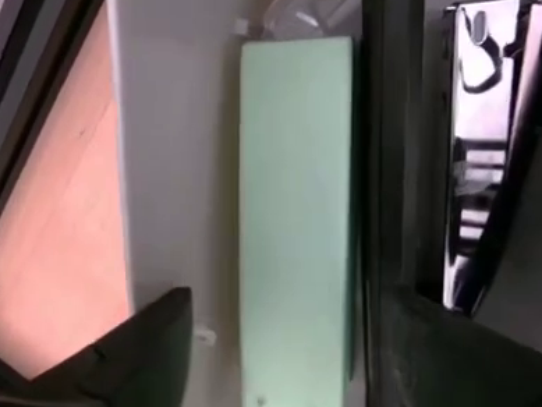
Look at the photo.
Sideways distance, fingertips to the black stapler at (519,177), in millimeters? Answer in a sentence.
The side-to-side move that centers the gripper on the black stapler at (519,177) is 56 mm to the right.
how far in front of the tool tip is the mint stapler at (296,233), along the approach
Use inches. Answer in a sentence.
The approach-axis offset between the TCP and the mint stapler at (296,233) is 0.2 in.
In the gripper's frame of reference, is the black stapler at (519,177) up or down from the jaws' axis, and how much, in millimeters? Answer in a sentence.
The up/down offset of the black stapler at (519,177) from the tool axis, in the gripper's own frame, is 29 mm up.
